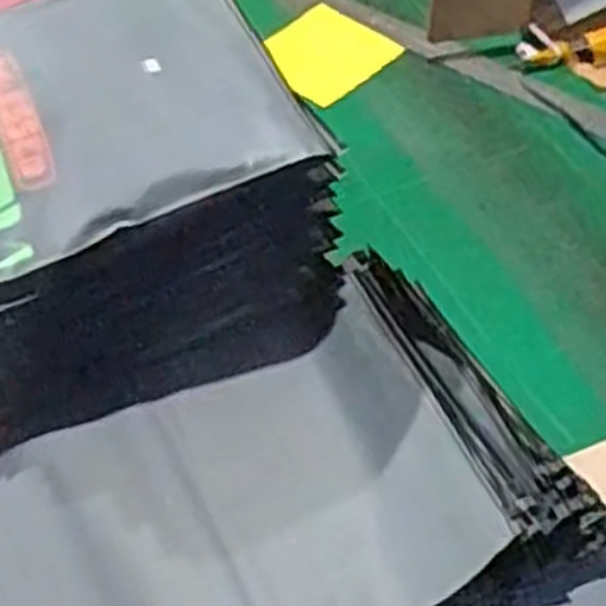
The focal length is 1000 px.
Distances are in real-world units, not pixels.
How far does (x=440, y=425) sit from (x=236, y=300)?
18.1cm

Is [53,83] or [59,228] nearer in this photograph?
[59,228]

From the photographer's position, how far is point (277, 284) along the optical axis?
777mm

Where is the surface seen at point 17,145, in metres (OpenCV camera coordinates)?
(-0.199, -0.110, 0.684)

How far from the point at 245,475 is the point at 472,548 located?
166 mm

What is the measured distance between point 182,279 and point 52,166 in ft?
0.406

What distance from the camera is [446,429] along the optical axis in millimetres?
706

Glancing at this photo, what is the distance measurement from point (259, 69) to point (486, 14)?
0.444 m

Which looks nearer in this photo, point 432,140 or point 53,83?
point 53,83

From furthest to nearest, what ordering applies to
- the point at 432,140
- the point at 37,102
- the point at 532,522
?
the point at 432,140, the point at 37,102, the point at 532,522

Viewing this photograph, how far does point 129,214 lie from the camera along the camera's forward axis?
66.0cm

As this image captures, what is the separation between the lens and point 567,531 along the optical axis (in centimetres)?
66.0

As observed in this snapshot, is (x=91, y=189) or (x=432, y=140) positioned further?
(x=432, y=140)

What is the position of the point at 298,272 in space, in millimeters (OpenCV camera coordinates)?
(-4, -23, 778)

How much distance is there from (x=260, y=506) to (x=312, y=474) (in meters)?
0.043

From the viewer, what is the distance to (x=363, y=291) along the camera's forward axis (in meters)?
0.786

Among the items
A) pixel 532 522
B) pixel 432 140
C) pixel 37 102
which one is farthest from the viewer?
pixel 432 140

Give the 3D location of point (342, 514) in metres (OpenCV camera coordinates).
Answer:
(0.027, 0.145, 0.687)

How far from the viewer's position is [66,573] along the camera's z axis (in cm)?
66.0

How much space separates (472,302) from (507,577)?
249mm

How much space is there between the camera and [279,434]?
726mm

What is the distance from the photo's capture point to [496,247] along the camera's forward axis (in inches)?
34.22

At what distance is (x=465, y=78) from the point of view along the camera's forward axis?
104.6cm
